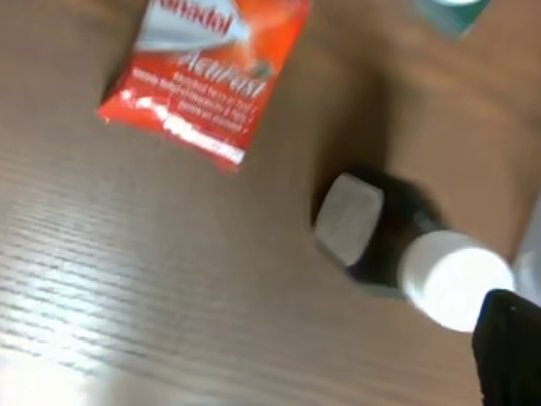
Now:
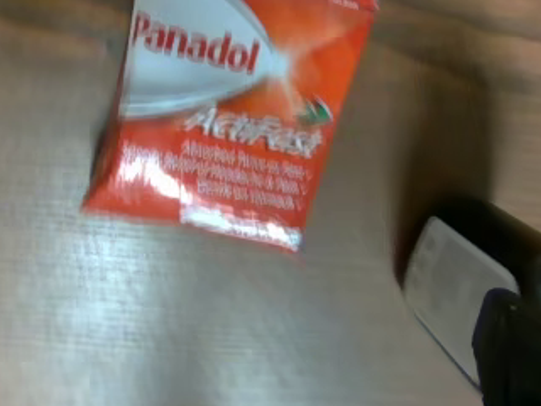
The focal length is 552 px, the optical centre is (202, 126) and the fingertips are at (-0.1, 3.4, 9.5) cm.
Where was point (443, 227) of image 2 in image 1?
[347, 176]
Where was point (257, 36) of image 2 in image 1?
[233, 11]
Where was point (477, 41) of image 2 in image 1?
[384, 59]
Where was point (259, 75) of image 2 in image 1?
[230, 37]
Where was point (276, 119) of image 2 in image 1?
[237, 68]
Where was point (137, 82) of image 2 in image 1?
[151, 27]
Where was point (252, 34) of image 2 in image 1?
[230, 9]
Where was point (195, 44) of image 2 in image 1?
[192, 9]
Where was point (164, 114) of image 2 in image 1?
[165, 51]
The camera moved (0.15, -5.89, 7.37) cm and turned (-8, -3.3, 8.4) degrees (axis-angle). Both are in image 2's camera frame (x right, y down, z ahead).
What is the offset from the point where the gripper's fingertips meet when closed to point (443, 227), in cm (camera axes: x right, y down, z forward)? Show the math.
In image 1: (347, 176)
Lens distortion: small
Without the rotation = (347, 176) rotated by (8, 3.3, -8.4) degrees = (382, 75)
Shift in y = 75 − 227 = -152 px
Pixels from centre = 75 − 126 = -51 px
Depth = (focal length × move down − pixels from centre × move ahead) / shift = (552 × (-5.89) − (-51) × 7.37) / (-152) = (-3251.28 − (-375.87)) / (-152) = -2875.41 / (-152) = 18.9 cm
Right of the camera = (x − centre x) × depth / focal length = (443 − 202) × 18.9 / 552 = 8.3 cm
Down from the camera = (y − centre y) × depth / focal length = (227 − 126) × 18.9 / 552 = 3.5 cm
Offset = (right, down, depth) − fingertips = (8.3, 3.5, 18.9) − (-0.1, 3.4, 9.5) = (8.4, 0.1, 9.4) cm
Would the fingertips close on that exact spot? no
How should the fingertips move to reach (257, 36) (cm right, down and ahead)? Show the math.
In image 1: (233, 11)
Lens distortion: small
Without the rotation = (233, 11) rotated by (8, 3.3, -8.4) degrees = (243, -79)
Shift in y = -79 − 36 = -115 px
Pixels from centre = -79 − 126 = -205 px
Depth = (focal length × move down − pixels from centre × move ahead) / shift = (552 × (-5.89) − (-205) × 7.37) / (-115) = (-3251.28 − (-1510.85)) / (-115) = -1740.43 / (-115) = 15.1 cm
Right of the camera = (x − centre x) × depth / focal length = (257 − 202) × 15.1 / 552 = 1.5 cm
Down from the camera = (y − centre y) × depth / focal length = (36 − 126) × 15.1 / 552 = -2.5 cm
Offset = (right, down, depth) − fingertips = (1.5, -2.5, 15.1) − (-0.1, 3.4, 9.5) = (1.6, -5.9, 5.6) cm
Would the fingertips close on that exact spot? no
